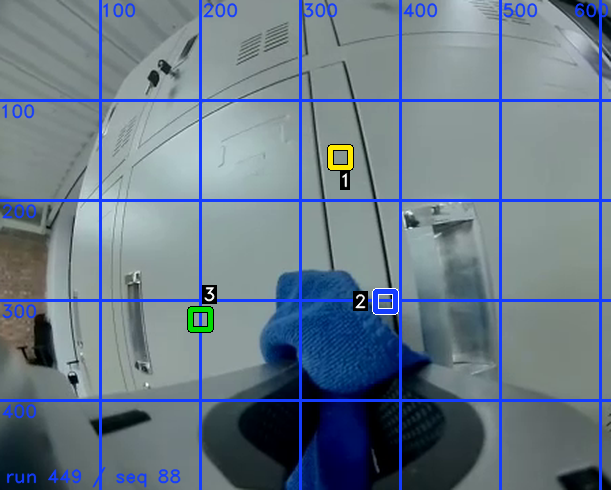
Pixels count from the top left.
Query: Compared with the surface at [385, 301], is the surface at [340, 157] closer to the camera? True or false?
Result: False
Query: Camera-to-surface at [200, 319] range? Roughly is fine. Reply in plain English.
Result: The surface at [200, 319] is at a depth of 15 centimetres.
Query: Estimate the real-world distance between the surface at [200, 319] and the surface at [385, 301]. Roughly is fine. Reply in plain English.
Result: The segment joining the surface at [200, 319] and the surface at [385, 301] has a length of 14 centimetres.
